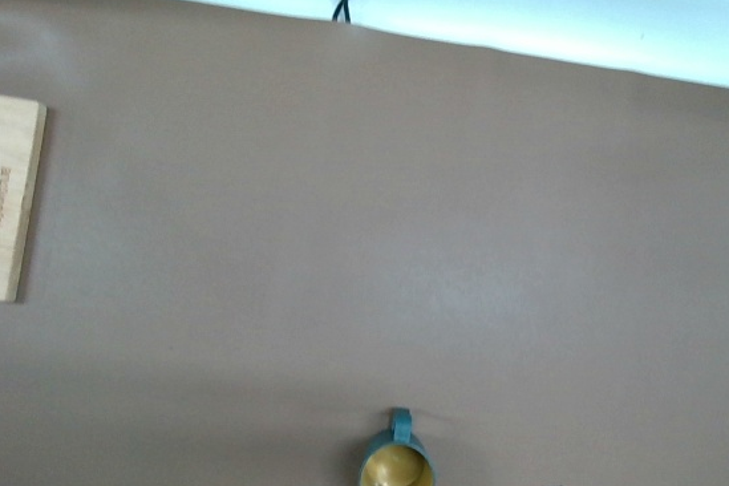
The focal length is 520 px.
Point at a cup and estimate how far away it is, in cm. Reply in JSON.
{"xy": [397, 472], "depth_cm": 62.1}
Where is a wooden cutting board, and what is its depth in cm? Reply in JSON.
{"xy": [19, 114], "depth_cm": 58.9}
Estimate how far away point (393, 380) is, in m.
0.632
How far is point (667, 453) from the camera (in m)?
0.652
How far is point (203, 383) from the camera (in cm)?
61.7
